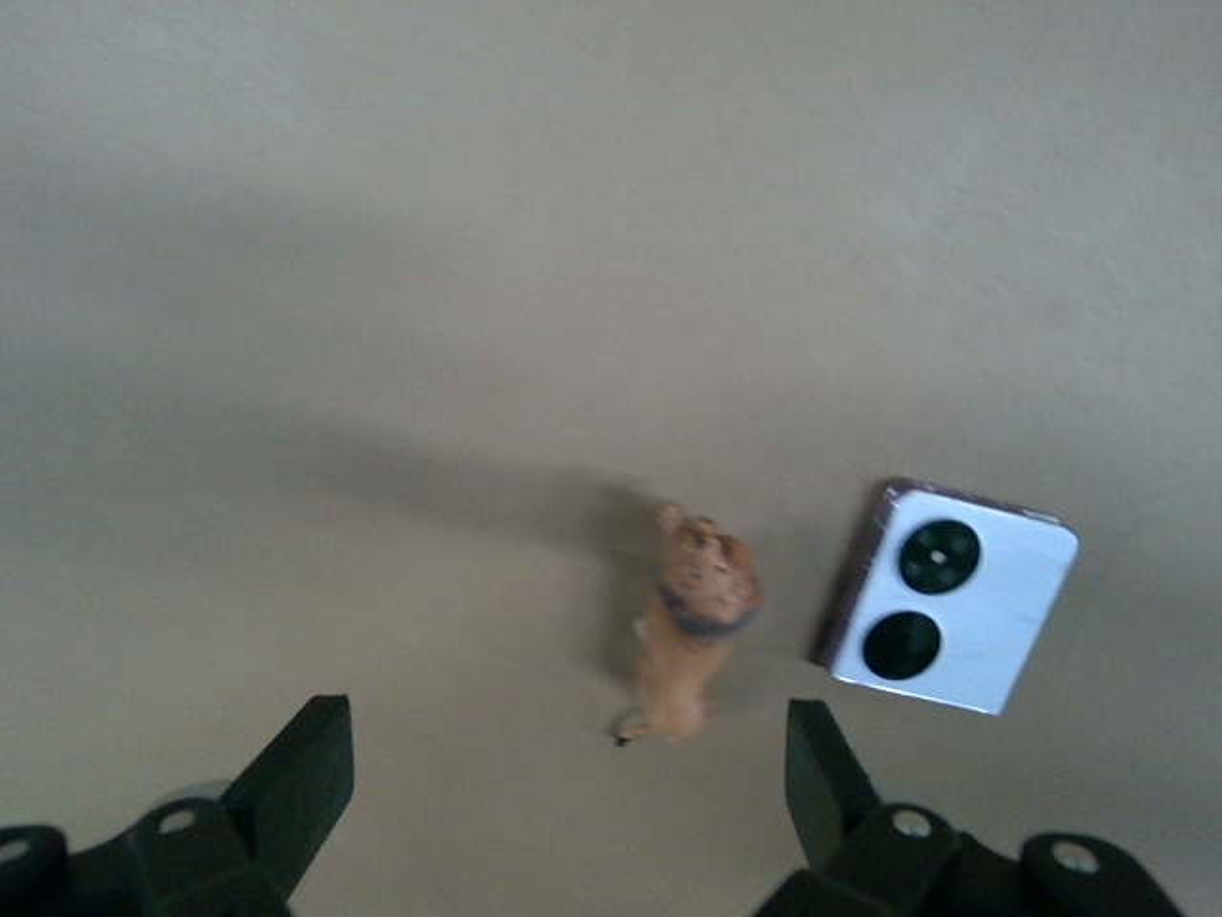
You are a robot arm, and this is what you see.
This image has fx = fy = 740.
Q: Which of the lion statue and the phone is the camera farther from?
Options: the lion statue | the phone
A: the phone
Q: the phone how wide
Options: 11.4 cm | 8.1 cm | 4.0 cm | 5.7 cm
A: 8.1 cm
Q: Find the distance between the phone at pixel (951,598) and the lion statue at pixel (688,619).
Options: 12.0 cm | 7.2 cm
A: 12.0 cm
